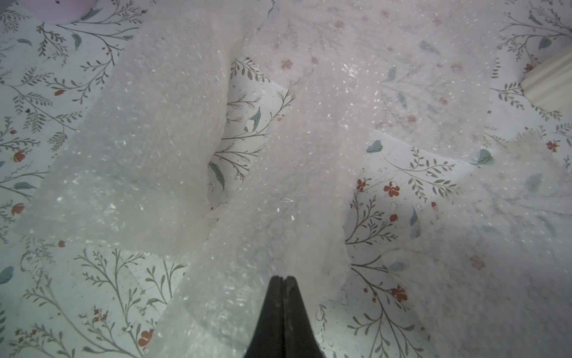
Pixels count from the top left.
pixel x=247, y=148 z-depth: 23cm
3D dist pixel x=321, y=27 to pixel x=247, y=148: 21cm
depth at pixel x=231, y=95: 25cm
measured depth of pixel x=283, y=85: 26cm
